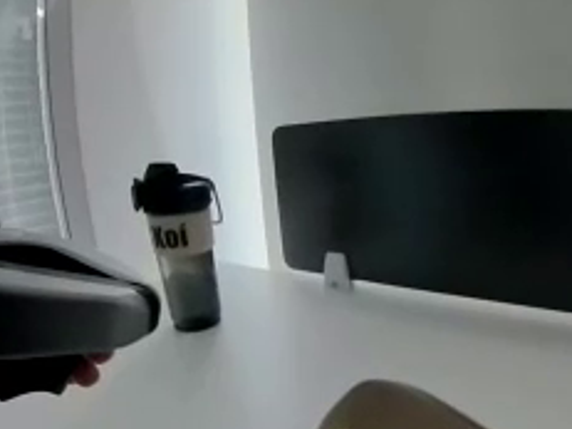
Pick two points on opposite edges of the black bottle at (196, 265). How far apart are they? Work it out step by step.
Actual size: about 20.6 cm
Endpoints: (163, 162), (215, 323)
Size in pixels = sqrt((215 - 163)^2 + (323 - 162)^2) = 169 px
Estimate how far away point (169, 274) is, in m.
0.419
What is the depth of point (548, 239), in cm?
40.3
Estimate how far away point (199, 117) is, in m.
0.702
